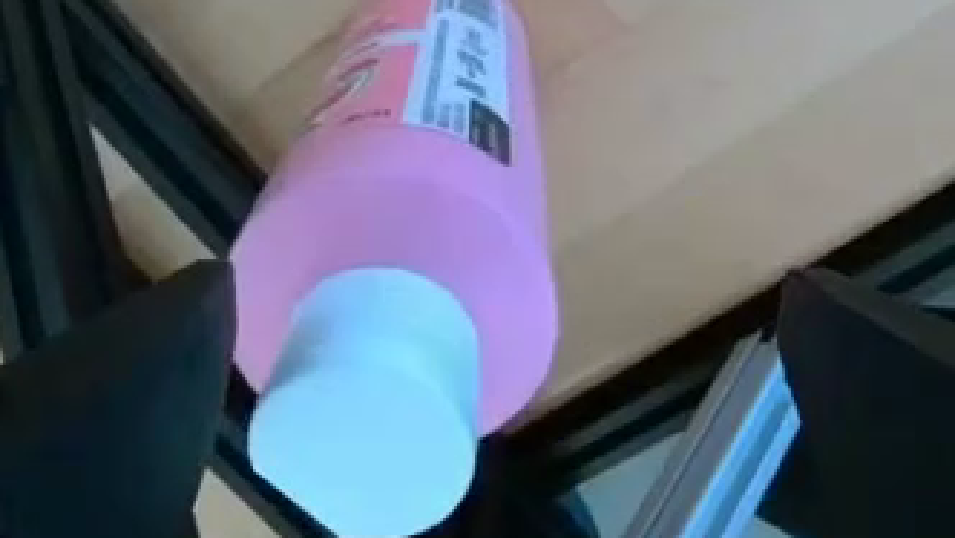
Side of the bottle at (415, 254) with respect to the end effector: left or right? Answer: left
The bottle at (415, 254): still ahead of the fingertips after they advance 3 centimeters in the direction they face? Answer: Nope
